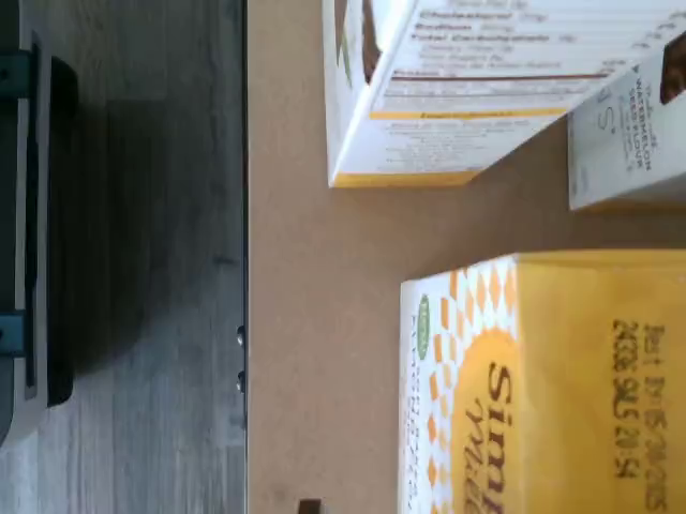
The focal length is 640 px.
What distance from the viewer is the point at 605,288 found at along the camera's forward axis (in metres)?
0.11

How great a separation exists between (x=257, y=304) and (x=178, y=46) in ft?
2.74

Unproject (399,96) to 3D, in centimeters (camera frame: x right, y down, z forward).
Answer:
(1.0, -3.6, 13.7)

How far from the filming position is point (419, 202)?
0.25 meters

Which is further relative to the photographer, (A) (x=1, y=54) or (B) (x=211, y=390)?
(B) (x=211, y=390)

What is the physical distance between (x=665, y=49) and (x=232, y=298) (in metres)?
0.82

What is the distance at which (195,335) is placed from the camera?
3.082ft

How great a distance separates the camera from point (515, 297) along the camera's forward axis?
0.11m

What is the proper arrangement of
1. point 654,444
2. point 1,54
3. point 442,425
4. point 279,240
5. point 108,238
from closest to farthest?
point 654,444
point 442,425
point 279,240
point 1,54
point 108,238

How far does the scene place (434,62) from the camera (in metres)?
0.12

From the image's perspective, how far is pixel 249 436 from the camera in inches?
9.27

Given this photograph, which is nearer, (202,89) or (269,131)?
(269,131)

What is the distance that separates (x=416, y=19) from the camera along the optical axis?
0.330 ft

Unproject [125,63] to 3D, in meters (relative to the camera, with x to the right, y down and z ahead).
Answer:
(-0.332, -0.301, 0.957)

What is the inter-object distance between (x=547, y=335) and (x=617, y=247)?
0.16 meters

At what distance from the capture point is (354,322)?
242mm

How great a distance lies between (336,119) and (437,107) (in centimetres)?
5.5

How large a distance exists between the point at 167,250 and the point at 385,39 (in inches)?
34.55

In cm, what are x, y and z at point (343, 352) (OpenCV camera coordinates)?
(-0.3, 3.1, 24.1)

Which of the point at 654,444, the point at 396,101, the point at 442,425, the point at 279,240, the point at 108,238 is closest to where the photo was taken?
the point at 654,444

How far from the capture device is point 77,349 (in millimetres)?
920

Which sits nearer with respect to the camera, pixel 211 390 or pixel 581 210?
pixel 581 210

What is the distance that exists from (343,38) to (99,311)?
2.813ft
